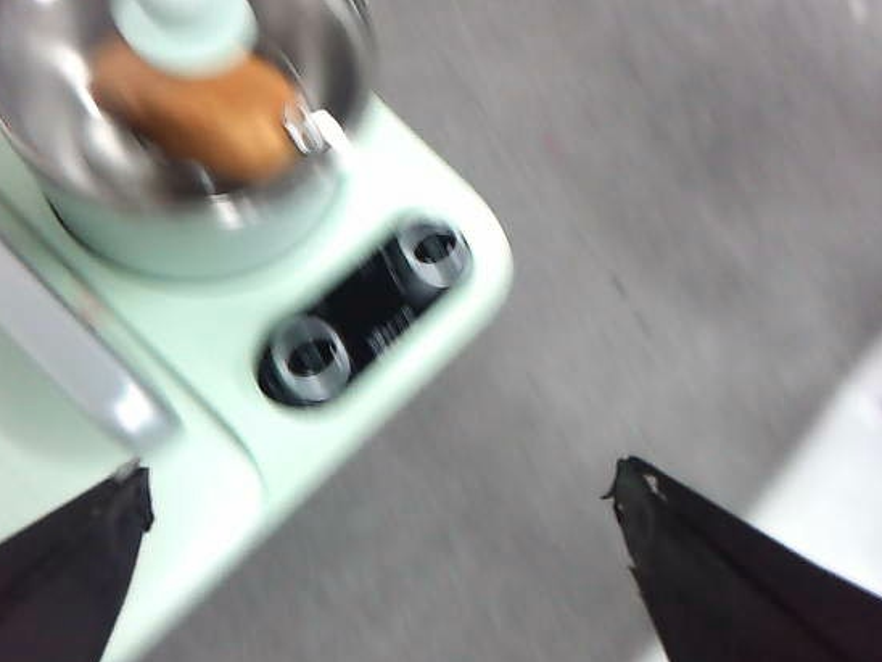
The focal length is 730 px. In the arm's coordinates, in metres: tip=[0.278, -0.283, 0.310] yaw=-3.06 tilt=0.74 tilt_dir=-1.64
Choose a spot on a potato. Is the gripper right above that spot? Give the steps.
Potato: at (198, 111)
Where the gripper would land: (315, 559)
Offset right in the image ≈ -0.058 m
Offset up in the image ≈ 0.165 m
Image right, in the arm's axes = (cos(yaw), sin(yaw)) = (cos(-3.06), sin(-3.06)) = (-0.997, -0.082)
Image up, in the arm's axes = (-sin(yaw), cos(yaw)) = (0.082, -0.997)
Move = offset right · image right + offset up · image up = -0.058 · (-0.997, -0.082) + 0.165 · (0.082, -0.997) = (0.071, -0.160) m
Goal = tip + move = (0.278, -0.283) + (0.071, -0.160) = (0.349, -0.443) m
Length of the move = √(0.071² + (-0.160)²) = 0.175 m
Lined up (within 0.02 m)? 0.175 ≥ 0.02, so no
